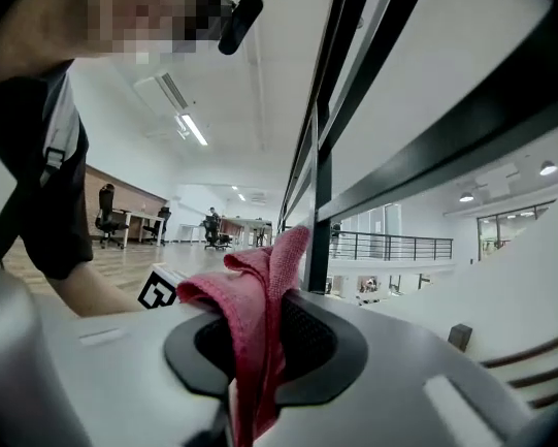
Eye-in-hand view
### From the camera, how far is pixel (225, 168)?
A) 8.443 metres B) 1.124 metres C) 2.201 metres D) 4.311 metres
D) 4.311 metres

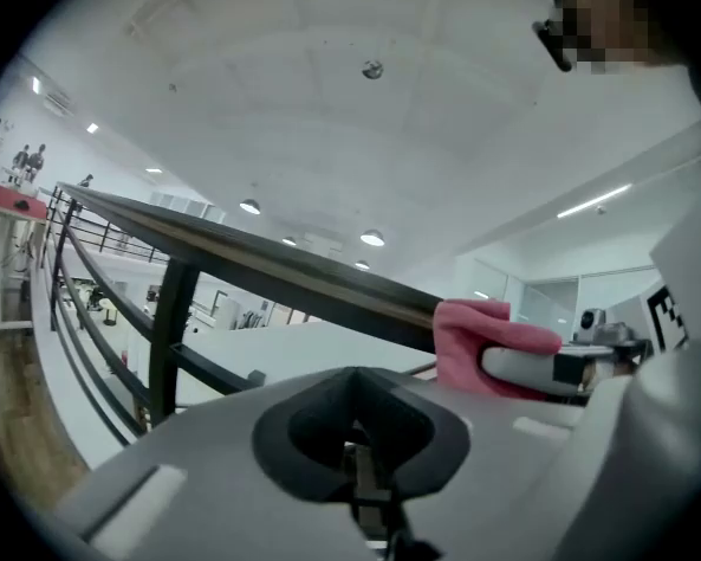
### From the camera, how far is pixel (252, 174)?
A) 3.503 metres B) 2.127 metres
A) 3.503 metres

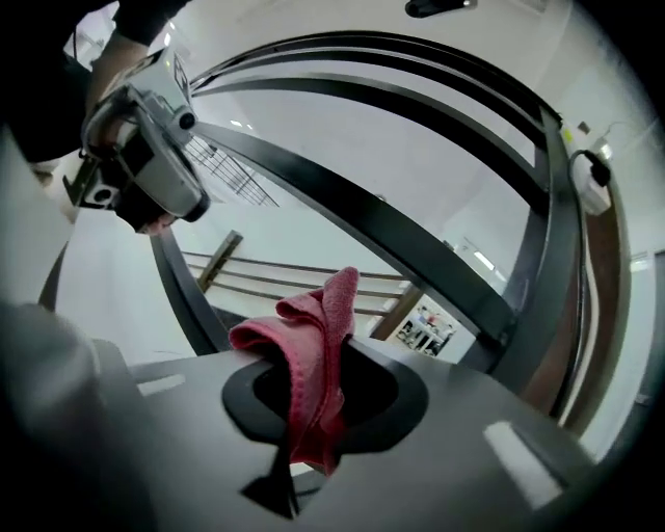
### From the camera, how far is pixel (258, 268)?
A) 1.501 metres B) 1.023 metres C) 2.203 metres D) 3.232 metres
A) 1.501 metres

